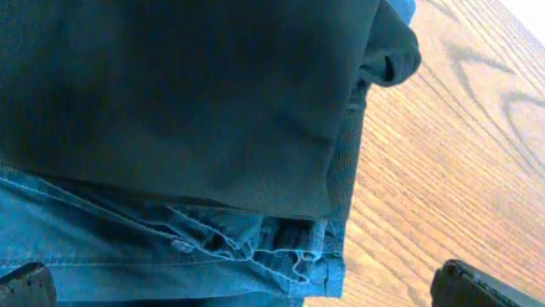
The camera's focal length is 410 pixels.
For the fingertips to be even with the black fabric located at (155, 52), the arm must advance 93 mm.
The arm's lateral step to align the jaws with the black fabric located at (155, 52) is 36 mm to the left.
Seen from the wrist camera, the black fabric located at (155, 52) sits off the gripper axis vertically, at 31 mm up.
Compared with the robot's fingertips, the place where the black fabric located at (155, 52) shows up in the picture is higher.
